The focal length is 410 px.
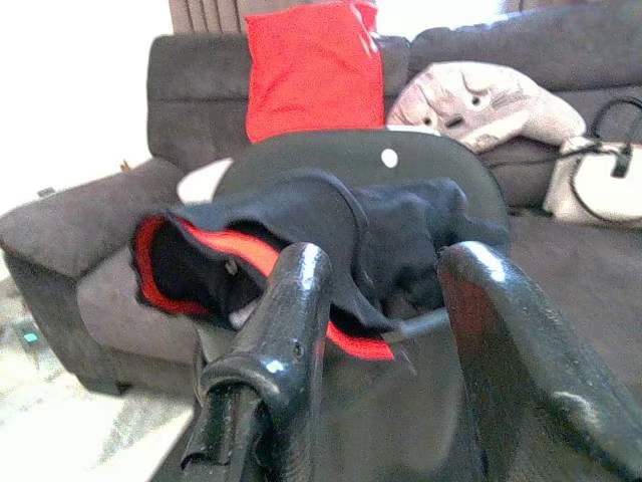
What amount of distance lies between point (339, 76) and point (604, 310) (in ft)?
2.652

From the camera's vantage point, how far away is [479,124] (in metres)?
0.985

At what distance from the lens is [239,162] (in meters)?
0.634

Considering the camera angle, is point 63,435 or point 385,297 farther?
point 63,435

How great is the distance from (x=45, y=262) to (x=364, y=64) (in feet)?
3.036

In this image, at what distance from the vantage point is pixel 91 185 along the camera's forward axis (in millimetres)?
1066

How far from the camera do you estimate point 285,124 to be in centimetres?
107.4

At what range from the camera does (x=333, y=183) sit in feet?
0.933

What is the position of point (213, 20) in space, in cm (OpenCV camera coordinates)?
(-38.0, -74.6, 140.0)

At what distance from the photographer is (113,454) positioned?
98.1 cm

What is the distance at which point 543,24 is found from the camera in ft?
3.443

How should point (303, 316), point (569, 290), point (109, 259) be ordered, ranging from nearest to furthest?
point (303, 316), point (569, 290), point (109, 259)

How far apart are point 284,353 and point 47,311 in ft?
3.845

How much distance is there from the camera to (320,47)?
109.8cm

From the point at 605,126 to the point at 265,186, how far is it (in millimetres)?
1037

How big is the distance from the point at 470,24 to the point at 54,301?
132.6cm

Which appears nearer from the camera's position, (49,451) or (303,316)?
(303,316)

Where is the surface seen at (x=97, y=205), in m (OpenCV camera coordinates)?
(-0.558, -0.077, 1.002)

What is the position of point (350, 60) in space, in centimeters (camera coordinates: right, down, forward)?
(7.5, -47.3, 109.5)

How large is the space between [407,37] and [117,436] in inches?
54.18

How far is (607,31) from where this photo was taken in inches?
39.05

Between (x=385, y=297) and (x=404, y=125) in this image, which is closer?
(x=385, y=297)

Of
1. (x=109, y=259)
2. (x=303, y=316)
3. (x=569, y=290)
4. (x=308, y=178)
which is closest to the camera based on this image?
(x=303, y=316)
